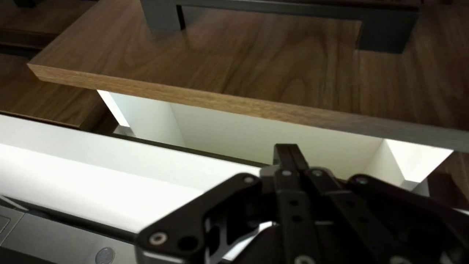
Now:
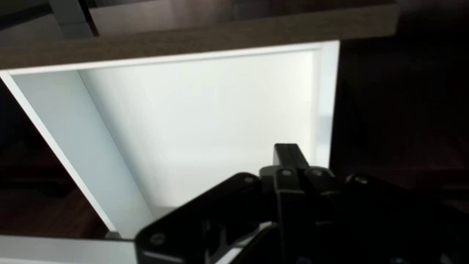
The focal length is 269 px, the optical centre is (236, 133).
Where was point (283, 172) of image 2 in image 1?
on the gripper
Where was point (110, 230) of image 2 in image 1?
[121, 124]
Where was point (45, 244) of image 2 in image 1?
[35, 130]
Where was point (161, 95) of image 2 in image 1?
out of view
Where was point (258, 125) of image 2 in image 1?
out of view
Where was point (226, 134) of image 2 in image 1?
out of view
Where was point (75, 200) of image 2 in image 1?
hidden
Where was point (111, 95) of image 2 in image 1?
out of view
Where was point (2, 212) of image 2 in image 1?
out of view
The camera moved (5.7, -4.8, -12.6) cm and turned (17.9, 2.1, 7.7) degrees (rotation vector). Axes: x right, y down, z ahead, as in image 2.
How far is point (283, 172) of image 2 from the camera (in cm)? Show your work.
Match in image 1: it moves with the camera, so can't triangulate
Estimated depth ≈ 12.8 cm
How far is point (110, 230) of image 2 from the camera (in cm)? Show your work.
Match in image 1: (121, 124)
Lens distortion: small
With the camera's turn undone = (121, 124) rotated by (-17.9, -2.1, -7.7) degrees = (109, 228)
Disparity in y = 228 - 230 = -2 px, too small to triangulate
Estimated depth ≈ 41.8 cm
